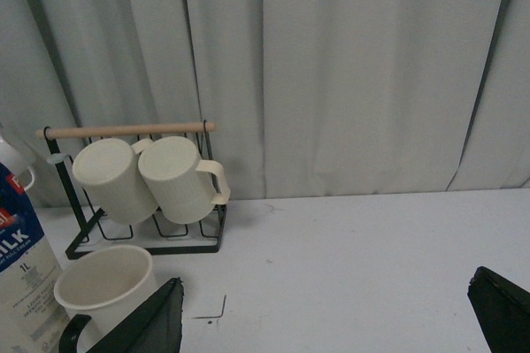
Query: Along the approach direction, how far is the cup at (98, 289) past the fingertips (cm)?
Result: 21.8 centimeters
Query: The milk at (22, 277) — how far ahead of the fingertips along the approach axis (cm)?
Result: 16.7 centimeters
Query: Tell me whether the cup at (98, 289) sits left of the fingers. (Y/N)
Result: Y
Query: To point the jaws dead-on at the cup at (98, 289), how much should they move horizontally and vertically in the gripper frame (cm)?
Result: left by 22.0 centimeters, down by 21.8 centimeters
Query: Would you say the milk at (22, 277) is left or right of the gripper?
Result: left
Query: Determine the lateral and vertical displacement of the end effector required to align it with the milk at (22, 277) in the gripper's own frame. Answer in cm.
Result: left by 25.0 centimeters, down by 15.3 centimeters
